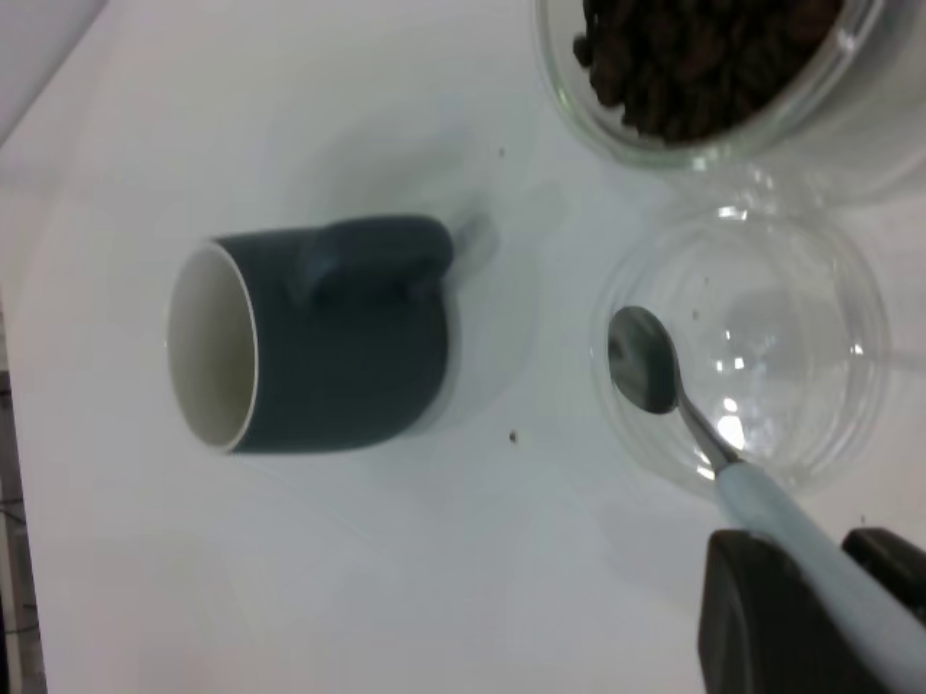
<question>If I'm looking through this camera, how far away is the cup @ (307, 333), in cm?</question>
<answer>31 cm.</answer>
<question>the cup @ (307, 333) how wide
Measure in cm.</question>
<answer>Probably around 11 cm.</answer>
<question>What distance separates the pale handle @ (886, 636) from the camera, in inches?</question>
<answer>Its depth is about 4 in.</answer>
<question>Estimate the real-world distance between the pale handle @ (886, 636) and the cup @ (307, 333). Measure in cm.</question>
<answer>~22 cm</answer>
